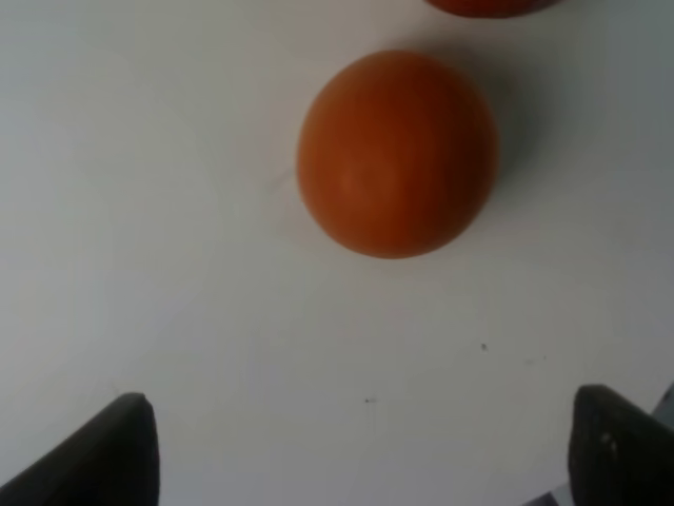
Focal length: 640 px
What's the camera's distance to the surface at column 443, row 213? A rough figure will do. Its depth is about 0.20 m.
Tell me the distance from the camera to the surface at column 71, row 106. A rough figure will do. Depth: 0.25 m.
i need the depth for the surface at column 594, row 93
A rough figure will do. 0.24 m.
